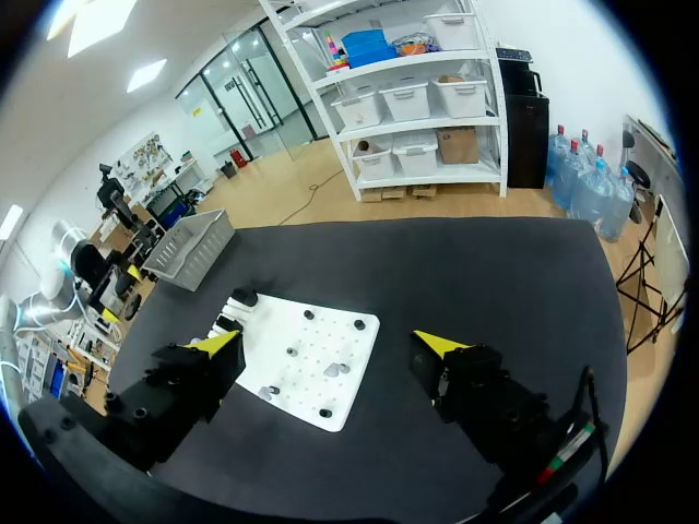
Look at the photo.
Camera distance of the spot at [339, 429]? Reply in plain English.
About 20.5 cm from the camera.

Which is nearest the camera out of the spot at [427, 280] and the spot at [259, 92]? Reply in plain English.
The spot at [427, 280] is the nearer one.

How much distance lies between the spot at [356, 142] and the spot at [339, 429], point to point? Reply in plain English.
Best guess: 170.6 cm.

